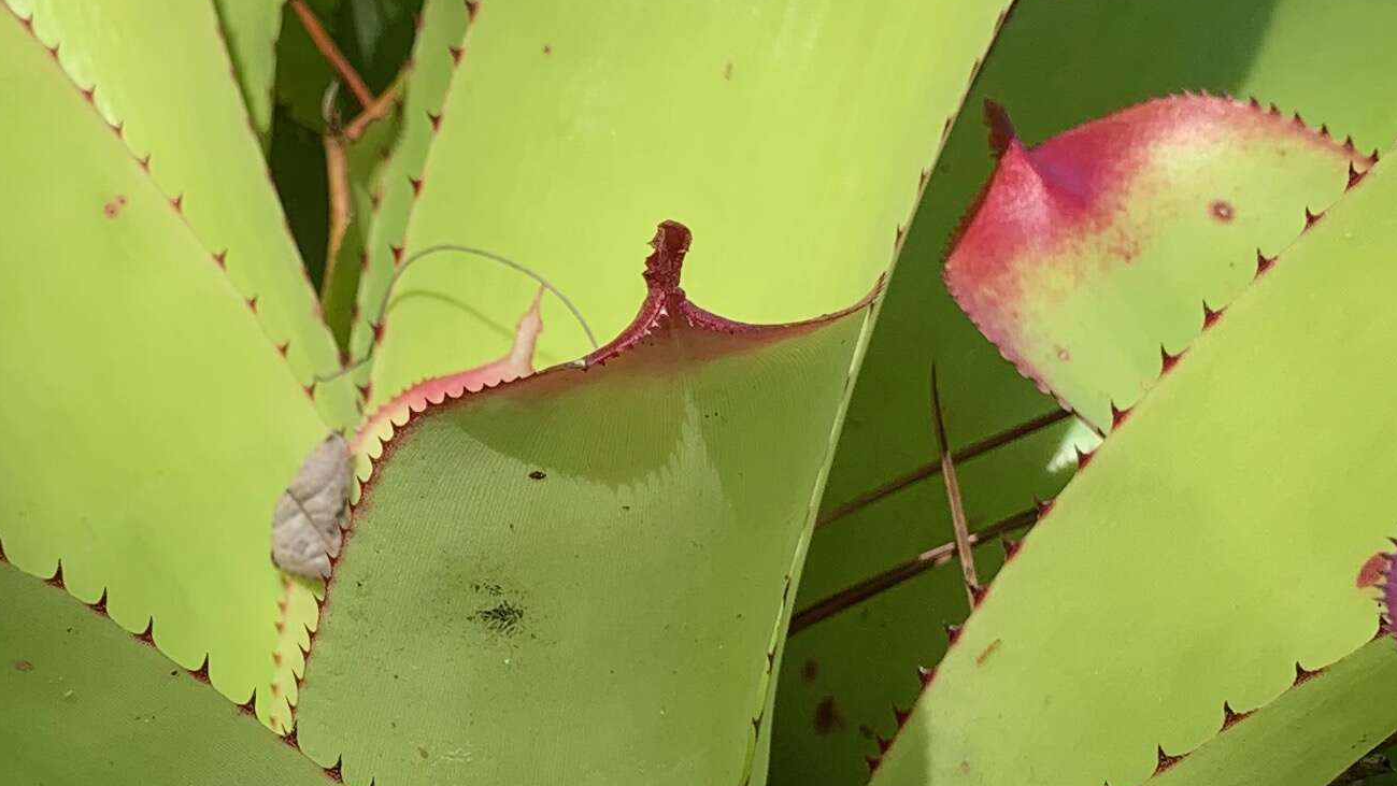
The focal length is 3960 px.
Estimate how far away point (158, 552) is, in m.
0.636
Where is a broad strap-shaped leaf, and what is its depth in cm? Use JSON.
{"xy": [1125, 3], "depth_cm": 73.8}
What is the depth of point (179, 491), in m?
0.637
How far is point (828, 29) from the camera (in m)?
0.638
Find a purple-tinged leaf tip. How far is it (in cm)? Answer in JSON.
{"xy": [1129, 229], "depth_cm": 64.8}
